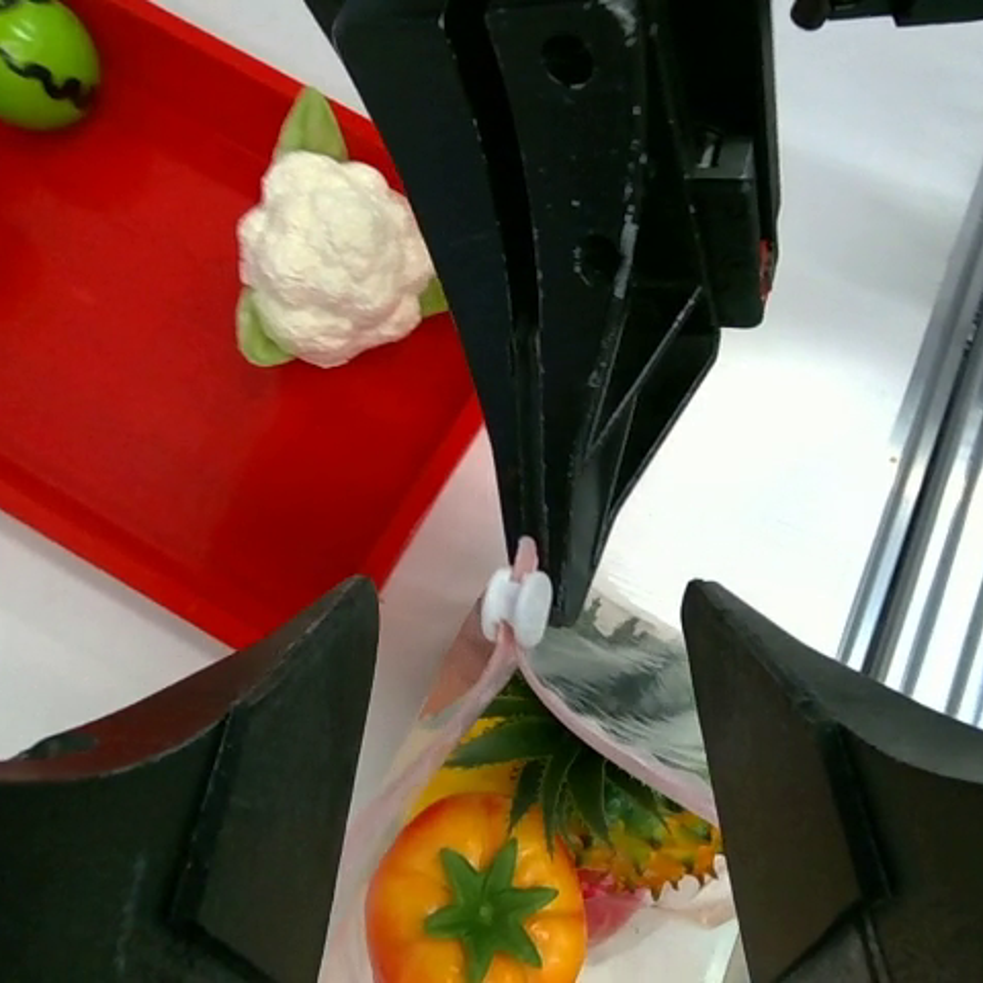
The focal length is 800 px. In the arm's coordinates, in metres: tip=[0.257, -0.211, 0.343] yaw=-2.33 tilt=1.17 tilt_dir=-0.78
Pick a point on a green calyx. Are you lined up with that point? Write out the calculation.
Green calyx: at (486, 916)
Spot straight below the gripper: (532, 610)
Error right in the picture ~ -0.006 m
Error up in the picture ~ -0.078 m
Picture right, in the arm's axes = (cos(yaw), sin(yaw)) = (cos(-2.33), sin(-2.33)) = (-0.688, -0.725)
Picture up, in the arm's axes = (-sin(yaw), cos(yaw)) = (0.725, -0.688)
Move = error right * picture right + error up * picture up = -0.006 * (-0.688, -0.725) + (-0.078) * (0.725, -0.688) = (-0.052, 0.058) m
New position = tip + move = (0.257, -0.211) + (-0.052, 0.058) = (0.205, -0.153) m
Length of the move = sqrt((-0.052)**2 + 0.058**2) = 0.078 m
Lined up (within 0.02 m)? 0.078 >= 0.02, so no
